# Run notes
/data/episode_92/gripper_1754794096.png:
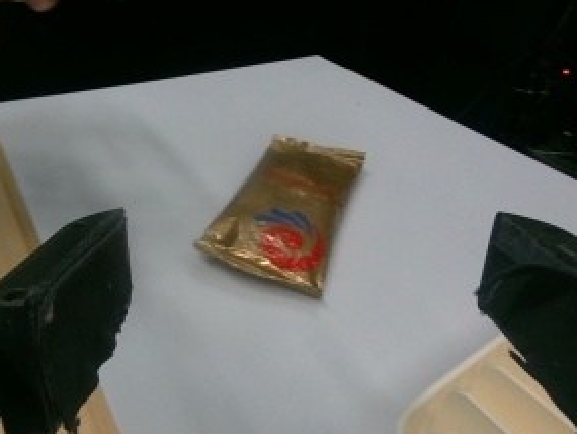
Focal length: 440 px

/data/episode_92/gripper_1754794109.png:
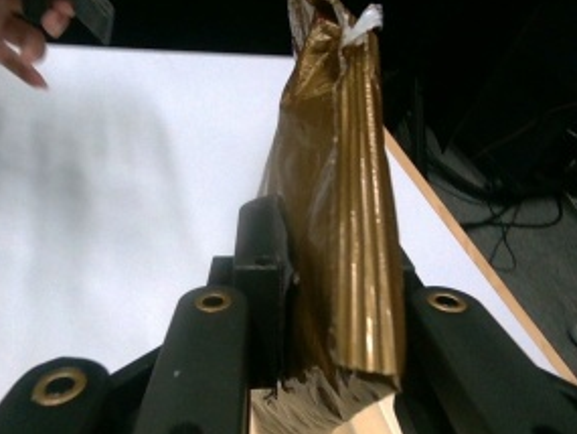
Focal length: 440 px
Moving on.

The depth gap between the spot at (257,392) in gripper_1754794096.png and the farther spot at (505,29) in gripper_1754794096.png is 114.2 centimetres.
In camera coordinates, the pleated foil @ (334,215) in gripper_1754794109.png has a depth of 7.2 centimetres.
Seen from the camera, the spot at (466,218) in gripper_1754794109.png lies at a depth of 160.3 centimetres.
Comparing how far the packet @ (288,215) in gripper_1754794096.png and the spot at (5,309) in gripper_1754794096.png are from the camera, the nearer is the spot at (5,309) in gripper_1754794096.png.
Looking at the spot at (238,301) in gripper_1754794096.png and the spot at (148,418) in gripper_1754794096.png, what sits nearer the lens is the spot at (148,418) in gripper_1754794096.png.
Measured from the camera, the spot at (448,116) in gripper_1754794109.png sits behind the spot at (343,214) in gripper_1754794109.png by 148.6 centimetres.
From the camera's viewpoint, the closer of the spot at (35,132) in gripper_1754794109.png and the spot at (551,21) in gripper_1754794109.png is the spot at (35,132) in gripper_1754794109.png.
